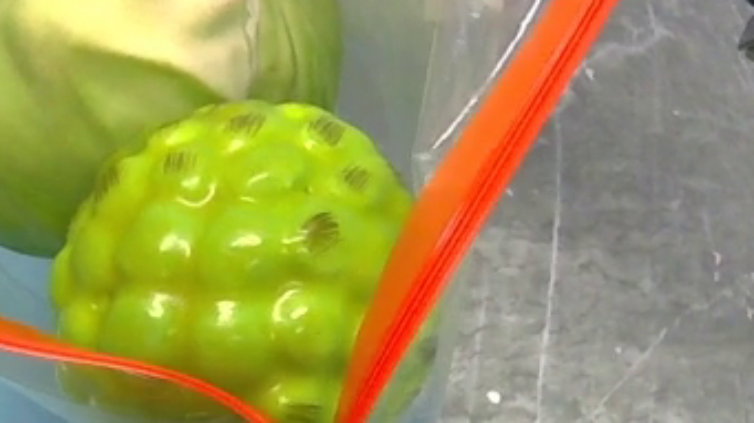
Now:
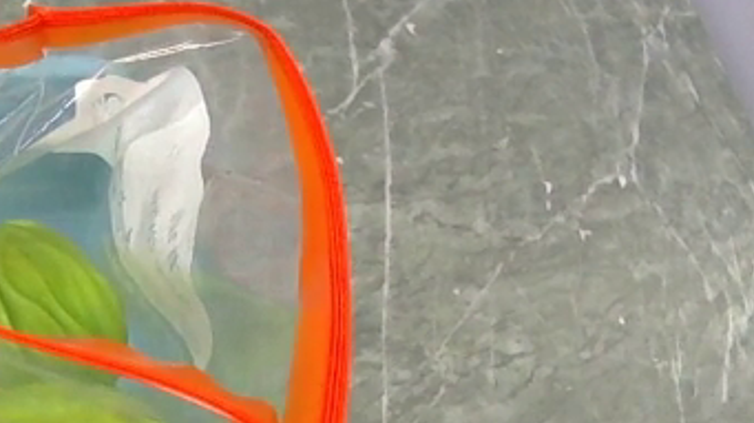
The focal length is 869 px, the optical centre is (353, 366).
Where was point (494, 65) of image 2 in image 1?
[669, 125]
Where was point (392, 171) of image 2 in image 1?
[561, 213]
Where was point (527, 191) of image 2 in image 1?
[696, 258]
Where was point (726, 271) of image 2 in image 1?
out of view
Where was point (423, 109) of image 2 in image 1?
[596, 156]
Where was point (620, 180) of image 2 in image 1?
out of view
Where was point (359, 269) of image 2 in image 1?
[520, 307]
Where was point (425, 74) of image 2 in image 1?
[601, 121]
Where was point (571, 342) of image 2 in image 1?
out of view
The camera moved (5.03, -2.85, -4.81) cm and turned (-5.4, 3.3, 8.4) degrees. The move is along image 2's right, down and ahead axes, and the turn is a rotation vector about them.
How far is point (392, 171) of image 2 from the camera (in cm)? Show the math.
In image 1: (561, 213)
Lens distortion: small
Corrected for the turn = (561, 213) rotated by (5.4, -3.3, -8.4) degrees = (482, 104)
Disparity in x = 482 - 392 = 90 px
Pixels from centre = 482 - 353 = 129 px
Depth = (focal length * move right - pixels from centre * move ahead) / disparity = (869 * 5.03 - 129 * (-4.81)) / 90 = (4371.07 - (-620.49)) / 90 = 4991.56 / 90 = 55.5 cm
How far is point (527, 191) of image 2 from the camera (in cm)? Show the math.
In image 1: (696, 258)
Lens distortion: small
Corrected for the turn = (696, 258) rotated by (5.4, -3.3, -8.4) degrees = (620, 131)
Disparity in x = 620 - 527 = 93 px
Pixels from centre = 620 - 353 = 267 px
Depth = (focal length * move right - pixels from centre * move ahead) / disparity = (869 * 5.03 - 267 * (-4.81)) / 93 = (4371.07 - (-1284.27)) / 93 = 5655.34 / 93 = 60.8 cm
